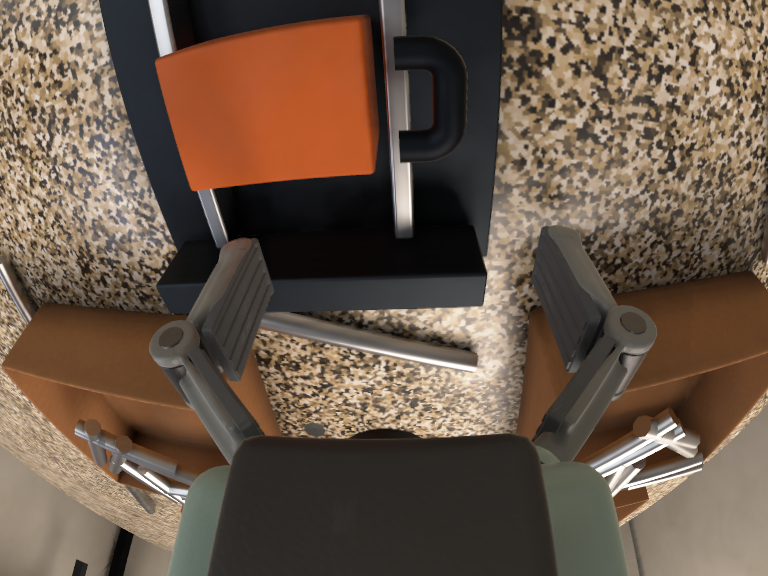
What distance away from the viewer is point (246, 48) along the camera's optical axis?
11.3cm

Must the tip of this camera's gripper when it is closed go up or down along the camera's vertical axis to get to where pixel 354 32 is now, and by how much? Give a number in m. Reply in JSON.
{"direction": "up", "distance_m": 0.074}

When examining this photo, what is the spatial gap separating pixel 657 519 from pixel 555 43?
344.4 cm

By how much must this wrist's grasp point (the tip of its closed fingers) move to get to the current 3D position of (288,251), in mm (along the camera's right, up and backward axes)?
(-57, 9, -73)

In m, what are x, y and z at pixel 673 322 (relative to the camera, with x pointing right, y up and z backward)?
(0.218, -0.026, -0.240)

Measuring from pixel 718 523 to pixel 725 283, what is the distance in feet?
8.581

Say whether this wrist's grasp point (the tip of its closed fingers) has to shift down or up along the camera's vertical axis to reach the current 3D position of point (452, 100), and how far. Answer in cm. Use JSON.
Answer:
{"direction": "up", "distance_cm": 5.0}

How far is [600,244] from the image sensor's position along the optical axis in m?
0.250

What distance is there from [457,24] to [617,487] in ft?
1.386

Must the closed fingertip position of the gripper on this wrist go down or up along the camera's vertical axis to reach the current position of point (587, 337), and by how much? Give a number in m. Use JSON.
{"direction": "down", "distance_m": 0.024}

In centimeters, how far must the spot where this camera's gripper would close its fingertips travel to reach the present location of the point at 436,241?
7.5

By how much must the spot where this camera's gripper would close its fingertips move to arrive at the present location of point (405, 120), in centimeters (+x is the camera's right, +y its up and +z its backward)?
(0.4, 6.1, -2.3)

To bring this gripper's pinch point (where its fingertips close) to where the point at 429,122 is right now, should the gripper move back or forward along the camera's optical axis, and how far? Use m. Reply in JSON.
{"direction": "forward", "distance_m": 0.044}

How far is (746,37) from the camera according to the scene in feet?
0.442

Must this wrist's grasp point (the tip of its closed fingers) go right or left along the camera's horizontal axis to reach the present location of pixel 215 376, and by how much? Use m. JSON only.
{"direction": "left", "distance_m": 0.046}

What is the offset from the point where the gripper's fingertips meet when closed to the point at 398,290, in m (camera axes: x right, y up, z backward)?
(0.002, -0.012, -0.057)

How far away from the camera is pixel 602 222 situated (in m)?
0.238

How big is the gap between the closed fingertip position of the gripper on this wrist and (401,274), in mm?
52

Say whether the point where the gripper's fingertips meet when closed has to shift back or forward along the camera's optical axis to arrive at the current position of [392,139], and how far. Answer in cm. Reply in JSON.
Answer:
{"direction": "forward", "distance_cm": 2.9}

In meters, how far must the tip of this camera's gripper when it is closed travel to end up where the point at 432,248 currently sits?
0.070
